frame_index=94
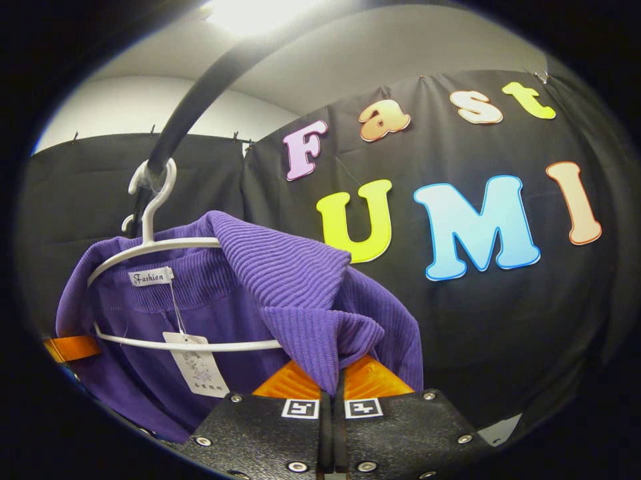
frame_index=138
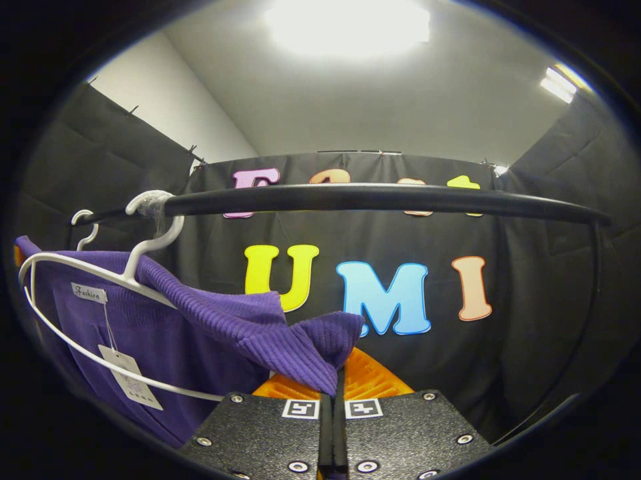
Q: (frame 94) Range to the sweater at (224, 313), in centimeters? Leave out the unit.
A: 15.6
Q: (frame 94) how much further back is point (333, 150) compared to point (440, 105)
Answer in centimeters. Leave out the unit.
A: 31.3
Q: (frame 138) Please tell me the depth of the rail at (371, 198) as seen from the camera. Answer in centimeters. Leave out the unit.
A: 12.0
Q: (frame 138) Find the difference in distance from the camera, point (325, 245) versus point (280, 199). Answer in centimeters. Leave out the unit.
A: 78.8
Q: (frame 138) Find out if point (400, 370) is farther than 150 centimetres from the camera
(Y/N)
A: N.
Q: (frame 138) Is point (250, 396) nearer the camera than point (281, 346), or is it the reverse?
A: point (250, 396)
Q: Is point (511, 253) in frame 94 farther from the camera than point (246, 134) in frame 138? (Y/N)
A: N.
